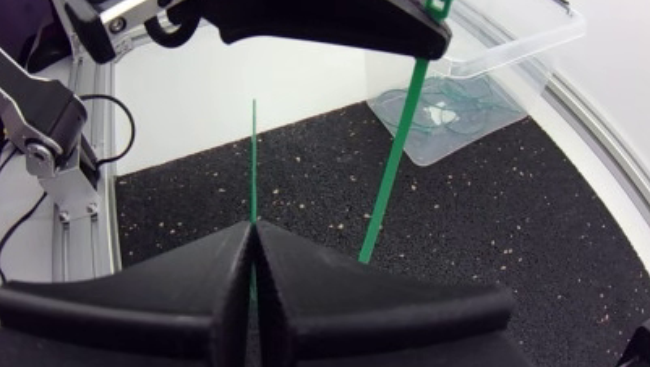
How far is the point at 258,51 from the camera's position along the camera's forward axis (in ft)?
1.97

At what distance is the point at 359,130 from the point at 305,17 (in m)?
0.36

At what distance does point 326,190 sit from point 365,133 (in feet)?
0.34

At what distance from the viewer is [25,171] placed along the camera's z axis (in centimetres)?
43.3

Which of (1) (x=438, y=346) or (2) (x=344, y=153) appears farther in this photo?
(2) (x=344, y=153)

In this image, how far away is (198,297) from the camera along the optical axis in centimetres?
4.8

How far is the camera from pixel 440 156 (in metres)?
0.45

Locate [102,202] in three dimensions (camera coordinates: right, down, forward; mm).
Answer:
(-256, 29, 374)

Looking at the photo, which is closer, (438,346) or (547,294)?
(438,346)

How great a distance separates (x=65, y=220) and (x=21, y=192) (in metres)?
0.16

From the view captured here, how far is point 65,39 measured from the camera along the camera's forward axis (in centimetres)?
61.9

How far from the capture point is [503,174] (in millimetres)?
440

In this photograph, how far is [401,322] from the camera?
4.3cm

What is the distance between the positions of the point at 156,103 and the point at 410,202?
40.2cm

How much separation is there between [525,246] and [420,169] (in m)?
0.16

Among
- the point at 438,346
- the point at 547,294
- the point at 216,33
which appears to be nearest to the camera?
the point at 438,346

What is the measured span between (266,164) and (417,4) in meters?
0.36

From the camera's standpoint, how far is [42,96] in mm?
294

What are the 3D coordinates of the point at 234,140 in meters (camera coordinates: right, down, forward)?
(-0.120, -0.056, 0.476)

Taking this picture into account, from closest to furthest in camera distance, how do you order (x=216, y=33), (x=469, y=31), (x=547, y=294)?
1. (x=547, y=294)
2. (x=469, y=31)
3. (x=216, y=33)

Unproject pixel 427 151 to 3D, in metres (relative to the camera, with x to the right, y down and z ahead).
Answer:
(0.127, -0.036, 0.443)

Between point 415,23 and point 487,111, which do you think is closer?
point 415,23

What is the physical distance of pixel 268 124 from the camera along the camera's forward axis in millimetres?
495
